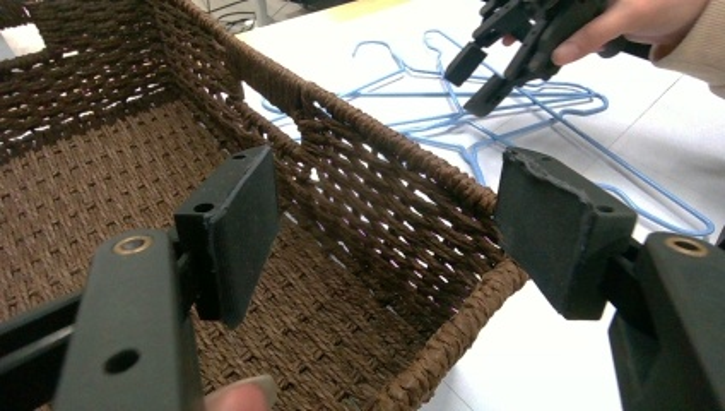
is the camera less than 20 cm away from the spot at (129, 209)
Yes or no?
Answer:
No.
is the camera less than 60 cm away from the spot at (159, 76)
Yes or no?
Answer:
Yes.
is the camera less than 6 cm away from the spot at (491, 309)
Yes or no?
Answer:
No.
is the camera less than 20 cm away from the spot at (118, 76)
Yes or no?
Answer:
No.
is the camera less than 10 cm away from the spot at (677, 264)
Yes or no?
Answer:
Yes.
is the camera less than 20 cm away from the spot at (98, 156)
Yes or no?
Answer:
No.
